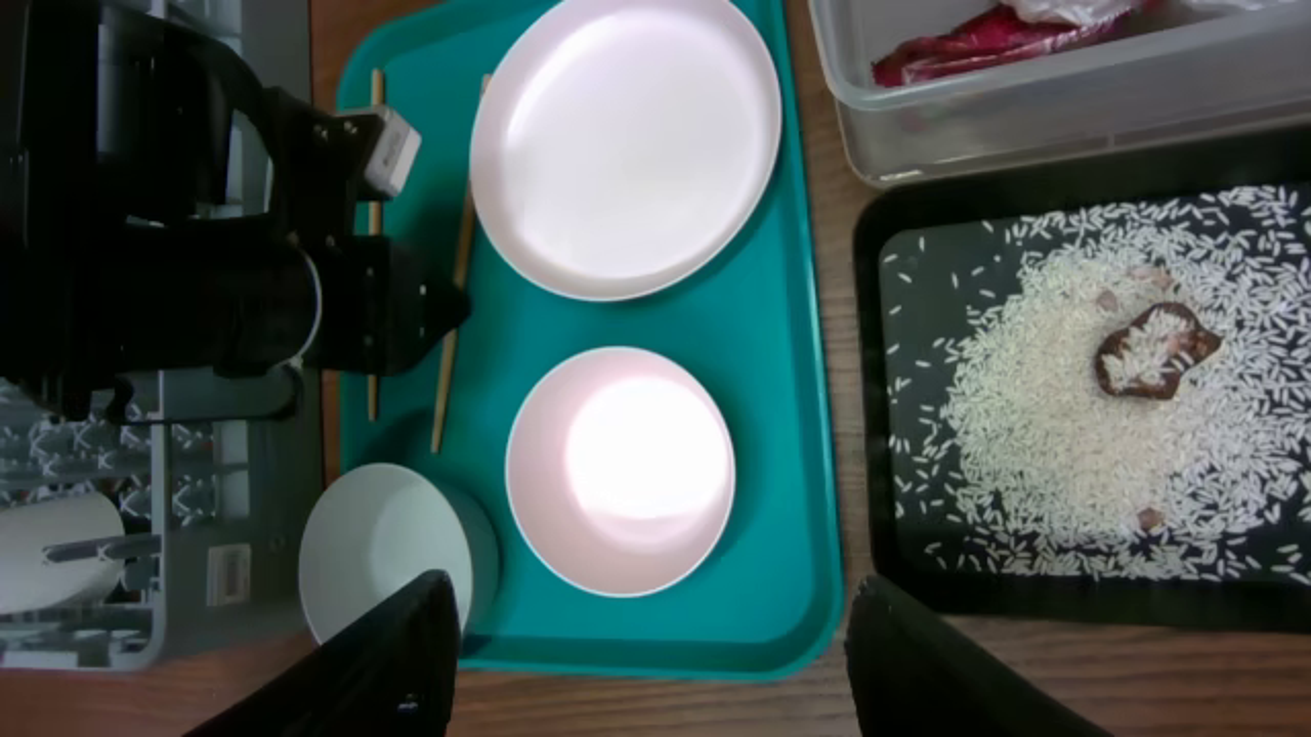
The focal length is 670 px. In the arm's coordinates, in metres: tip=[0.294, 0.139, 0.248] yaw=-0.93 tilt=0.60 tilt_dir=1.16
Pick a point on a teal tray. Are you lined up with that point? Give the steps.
Teal tray: pixel (740, 625)
Where the gripper would land if lowered vertically: (816, 478)
Offset right in the picture ~ -0.039 m
Offset up in the picture ~ -0.077 m
Picture right, in the arm's axes = (cos(yaw), sin(yaw)) = (cos(-0.93), sin(-0.93)) = (0.598, -0.802)
Picture up, in the arm's axes = (-sin(yaw), cos(yaw)) = (0.802, 0.598)
Move = offset right * picture right + offset up * picture up = -0.039 * (0.598, -0.802) + (-0.077) * (0.802, 0.598) = (-0.085, -0.015) m
Goal = tip + move = (0.294, 0.139) + (-0.085, -0.015) = (0.209, 0.124) m
Length of the move = sqrt((-0.085)**2 + (-0.015)**2) = 0.086 m
Lined up (within 0.02 m)? 0.086 >= 0.02, so no
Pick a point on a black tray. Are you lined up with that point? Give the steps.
Black tray: pixel (1185, 170)
Where the gripper would land if lowered vertically: (816, 478)
Offset right in the picture ~ 0.159 m
Offset up in the picture ~ 0.137 m
Picture right, in the arm's axes = (cos(yaw), sin(yaw)) = (cos(-0.93), sin(-0.93)) = (0.598, -0.802)
Picture up, in the arm's axes = (-sin(yaw), cos(yaw)) = (0.802, 0.598)
Move = offset right * picture right + offset up * picture up = 0.159 * (0.598, -0.802) + 0.137 * (0.802, 0.598) = (0.205, -0.046) m
Goal = tip + move = (0.294, 0.139) + (0.205, -0.046) = (0.499, 0.093) m
Length of the move = sqrt(0.205**2 + (-0.046)**2) = 0.210 m
Lined up (within 0.02 m)? 0.210 >= 0.02, so no
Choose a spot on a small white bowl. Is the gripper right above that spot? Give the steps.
Small white bowl: pixel (621, 447)
Where the gripper would land if lowered vertically: (816, 478)
Offset right in the picture ~ -0.101 m
Offset up in the picture ~ 0.014 m
Picture right, in the arm's axes = (cos(yaw), sin(yaw)) = (cos(-0.93), sin(-0.93)) = (0.598, -0.802)
Picture up, in the arm's axes = (-sin(yaw), cos(yaw)) = (0.802, 0.598)
Move = offset right * picture right + offset up * picture up = -0.101 * (0.598, -0.802) + 0.014 * (0.802, 0.598) = (-0.049, 0.089) m
Goal = tip + move = (0.294, 0.139) + (-0.049, 0.089) = (0.245, 0.228) m
Length of the move = sqrt((-0.049)**2 + 0.089**2) = 0.102 m
Lined up (within 0.02 m)? 0.102 >= 0.02, so no
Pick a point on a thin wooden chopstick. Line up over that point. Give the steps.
Thin wooden chopstick: pixel (466, 215)
Where the gripper would land if lowered vertically: (816, 478)
Offset right in the picture ~ -0.214 m
Offset up in the picture ~ 0.157 m
Picture right, in the arm's axes = (cos(yaw), sin(yaw)) = (cos(-0.93), sin(-0.93)) = (0.598, -0.802)
Picture up, in the arm's axes = (-sin(yaw), cos(yaw)) = (0.802, 0.598)
Move = offset right * picture right + offset up * picture up = -0.214 * (0.598, -0.802) + 0.157 * (0.802, 0.598) = (-0.002, 0.266) m
Goal = tip + move = (0.294, 0.139) + (-0.002, 0.266) = (0.292, 0.405) m
Length of the move = sqrt((-0.002)**2 + 0.266**2) = 0.266 m
Lined up to begin with (within 0.02 m)? 0.266 >= 0.02, so no
